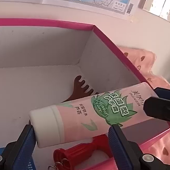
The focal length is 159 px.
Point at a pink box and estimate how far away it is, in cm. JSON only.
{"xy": [20, 23], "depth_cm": 24.1}
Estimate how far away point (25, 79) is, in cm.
28.6
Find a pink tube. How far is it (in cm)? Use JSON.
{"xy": [93, 114], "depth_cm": 13.2}
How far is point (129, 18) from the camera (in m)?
0.367
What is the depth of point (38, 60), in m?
0.310
